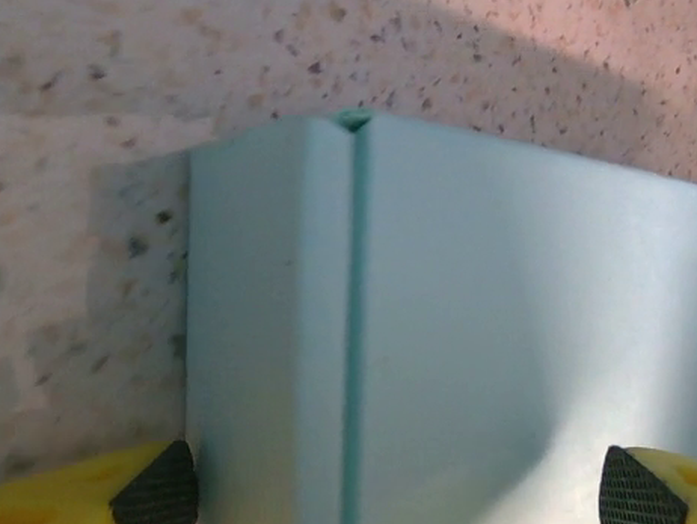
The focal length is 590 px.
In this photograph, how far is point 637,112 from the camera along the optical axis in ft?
0.643

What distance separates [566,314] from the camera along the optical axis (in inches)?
3.98

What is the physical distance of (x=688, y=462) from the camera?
0.079 meters

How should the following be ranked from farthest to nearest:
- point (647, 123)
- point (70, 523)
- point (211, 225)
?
point (647, 123), point (211, 225), point (70, 523)

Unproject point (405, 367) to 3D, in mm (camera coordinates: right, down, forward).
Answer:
(8, 15, 81)

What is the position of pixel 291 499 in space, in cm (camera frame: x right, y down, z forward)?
(-0.7, 3.0, 7.5)

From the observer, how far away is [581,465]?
0.107 meters

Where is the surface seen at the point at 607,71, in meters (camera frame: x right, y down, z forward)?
(0.083, -0.061, 0.182)

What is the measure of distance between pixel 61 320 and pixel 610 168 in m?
0.097

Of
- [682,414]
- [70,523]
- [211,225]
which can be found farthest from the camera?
[682,414]

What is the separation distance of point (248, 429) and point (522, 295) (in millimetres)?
47

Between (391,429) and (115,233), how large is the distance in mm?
52

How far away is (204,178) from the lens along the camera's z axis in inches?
3.77

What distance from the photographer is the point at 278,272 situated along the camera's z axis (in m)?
0.077

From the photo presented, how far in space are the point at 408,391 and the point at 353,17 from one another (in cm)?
7.9

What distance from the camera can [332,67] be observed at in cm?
11.8

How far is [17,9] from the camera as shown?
8.5 cm

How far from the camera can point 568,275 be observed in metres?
0.101

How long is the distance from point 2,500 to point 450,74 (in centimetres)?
11.8

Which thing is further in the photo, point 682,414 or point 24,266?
point 682,414

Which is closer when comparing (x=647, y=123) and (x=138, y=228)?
(x=138, y=228)

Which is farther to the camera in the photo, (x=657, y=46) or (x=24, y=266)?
(x=657, y=46)

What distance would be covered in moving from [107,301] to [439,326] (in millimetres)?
52
